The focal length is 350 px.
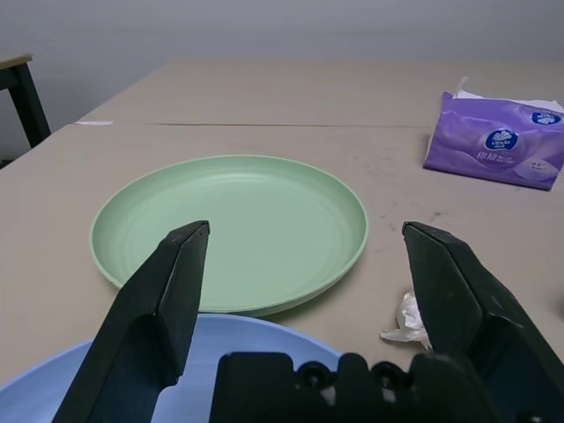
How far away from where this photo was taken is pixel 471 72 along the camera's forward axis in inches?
33.48

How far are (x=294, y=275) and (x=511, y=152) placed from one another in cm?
25.5

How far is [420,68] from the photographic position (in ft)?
2.929

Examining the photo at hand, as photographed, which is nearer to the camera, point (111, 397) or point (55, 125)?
point (111, 397)

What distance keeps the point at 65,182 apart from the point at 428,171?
36.6 centimetres

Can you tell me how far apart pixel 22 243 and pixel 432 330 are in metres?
0.277

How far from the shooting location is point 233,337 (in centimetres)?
16.4

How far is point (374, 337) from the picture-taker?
0.186 metres

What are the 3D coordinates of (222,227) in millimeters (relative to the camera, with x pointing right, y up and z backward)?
(-46, -12, -261)

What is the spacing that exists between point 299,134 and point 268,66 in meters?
0.511

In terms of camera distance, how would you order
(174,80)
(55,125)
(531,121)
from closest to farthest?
(531,121) < (174,80) < (55,125)

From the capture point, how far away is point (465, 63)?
0.950 metres

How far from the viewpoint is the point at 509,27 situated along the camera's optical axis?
1.063 metres

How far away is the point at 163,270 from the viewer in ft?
0.290

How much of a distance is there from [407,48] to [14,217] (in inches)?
46.31

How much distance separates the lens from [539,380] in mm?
66

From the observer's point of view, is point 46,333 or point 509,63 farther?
point 509,63

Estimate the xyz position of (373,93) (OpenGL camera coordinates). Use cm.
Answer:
(17.0, 22.2, -65.1)

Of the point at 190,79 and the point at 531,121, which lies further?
the point at 190,79

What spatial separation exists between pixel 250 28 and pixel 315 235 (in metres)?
1.086

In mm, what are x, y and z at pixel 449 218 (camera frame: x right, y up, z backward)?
(139, -6, -288)

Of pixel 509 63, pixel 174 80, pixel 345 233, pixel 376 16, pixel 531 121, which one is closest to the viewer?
pixel 345 233

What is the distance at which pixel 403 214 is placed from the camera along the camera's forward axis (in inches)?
11.49
